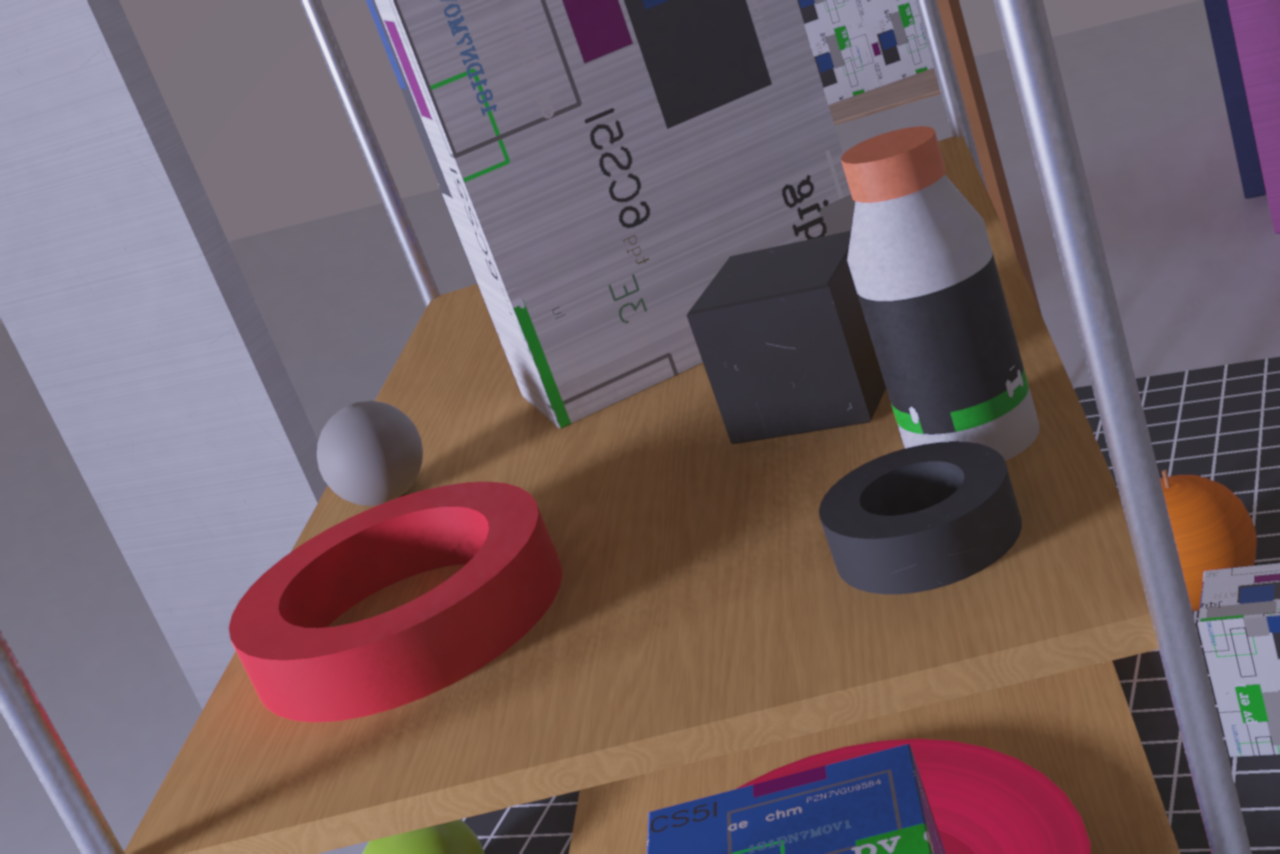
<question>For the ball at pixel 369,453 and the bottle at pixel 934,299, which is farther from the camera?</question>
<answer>The ball is deeper.</answer>
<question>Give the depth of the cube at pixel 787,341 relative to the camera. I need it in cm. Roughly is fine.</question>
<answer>Roughly 59 centimetres.</answer>
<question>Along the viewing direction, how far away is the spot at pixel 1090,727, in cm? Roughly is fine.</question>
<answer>Looks like 86 centimetres.</answer>
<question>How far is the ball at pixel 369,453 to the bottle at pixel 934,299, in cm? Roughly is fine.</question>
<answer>25 centimetres or so.</answer>
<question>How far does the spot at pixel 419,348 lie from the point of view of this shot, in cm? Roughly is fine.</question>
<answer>Depth: 87 centimetres.</answer>
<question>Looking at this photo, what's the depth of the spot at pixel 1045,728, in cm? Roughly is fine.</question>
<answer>Roughly 87 centimetres from the viewpoint.</answer>
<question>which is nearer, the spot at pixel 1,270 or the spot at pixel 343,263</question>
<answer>the spot at pixel 1,270</answer>
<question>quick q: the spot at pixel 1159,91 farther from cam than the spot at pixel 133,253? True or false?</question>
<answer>true</answer>
